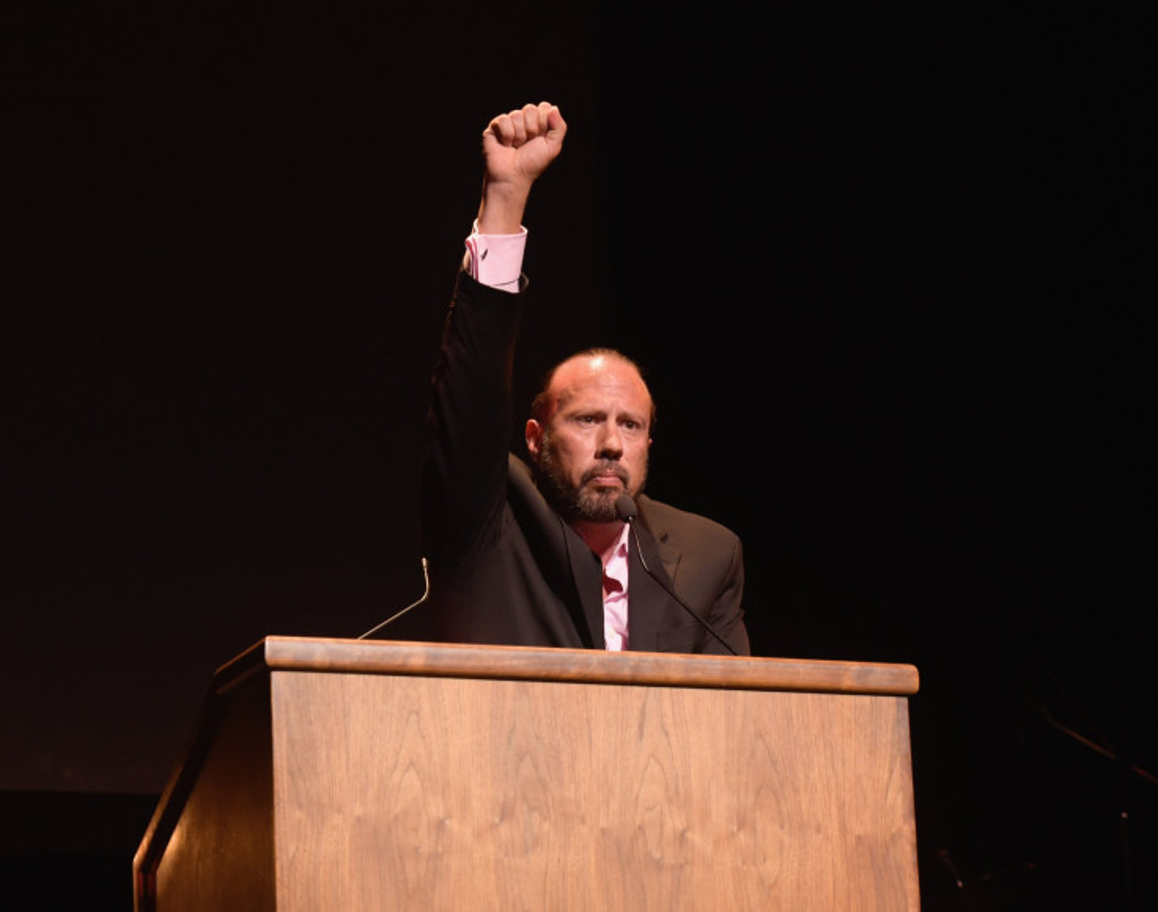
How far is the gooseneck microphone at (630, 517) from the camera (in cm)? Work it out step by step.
Edge pixels: (623, 496), (729, 654)
True size across the view ≈ 26.1 cm
Apparent size = √((729 - 623)² + (654 - 496)²) = 190 px
Focal length ≈ 3000 px
Distance from the camera = focal length × true size / apparent size = 3000 × 26.1 / 190 = 412.1 cm
